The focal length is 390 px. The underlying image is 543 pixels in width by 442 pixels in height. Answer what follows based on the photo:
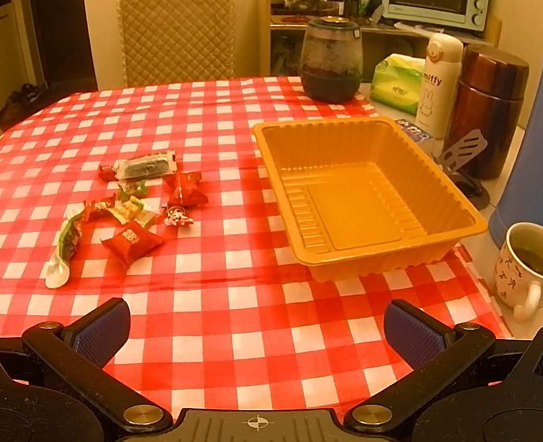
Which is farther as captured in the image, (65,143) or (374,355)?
(65,143)

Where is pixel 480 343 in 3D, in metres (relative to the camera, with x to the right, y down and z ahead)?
(0.050, 0.029, 0.080)

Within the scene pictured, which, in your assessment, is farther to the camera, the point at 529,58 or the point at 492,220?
the point at 529,58

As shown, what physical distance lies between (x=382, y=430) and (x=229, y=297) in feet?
1.08

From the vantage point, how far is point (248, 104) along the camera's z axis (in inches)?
28.53

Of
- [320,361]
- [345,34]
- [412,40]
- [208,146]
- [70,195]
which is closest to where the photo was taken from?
[320,361]

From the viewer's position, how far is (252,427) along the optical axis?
0.06m

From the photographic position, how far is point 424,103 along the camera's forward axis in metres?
0.62

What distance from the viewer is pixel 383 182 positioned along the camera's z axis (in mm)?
531

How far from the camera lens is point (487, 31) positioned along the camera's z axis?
1204mm

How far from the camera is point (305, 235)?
44.8 centimetres

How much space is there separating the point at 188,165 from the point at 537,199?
46.9cm

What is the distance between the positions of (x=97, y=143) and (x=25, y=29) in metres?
2.88

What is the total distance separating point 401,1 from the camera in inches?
45.95

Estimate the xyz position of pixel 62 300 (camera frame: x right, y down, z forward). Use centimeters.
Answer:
(-21.8, 8.5, 36.1)

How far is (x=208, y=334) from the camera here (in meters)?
0.34

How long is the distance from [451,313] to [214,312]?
0.24 metres

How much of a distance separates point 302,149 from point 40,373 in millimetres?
497

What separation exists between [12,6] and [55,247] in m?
3.14

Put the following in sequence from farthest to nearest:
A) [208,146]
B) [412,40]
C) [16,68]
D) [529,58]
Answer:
[16,68], [412,40], [529,58], [208,146]

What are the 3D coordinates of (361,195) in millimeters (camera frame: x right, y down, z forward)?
(120, -33, 510)

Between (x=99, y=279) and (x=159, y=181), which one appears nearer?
(x=99, y=279)

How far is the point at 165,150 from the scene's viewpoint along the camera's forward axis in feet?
1.95
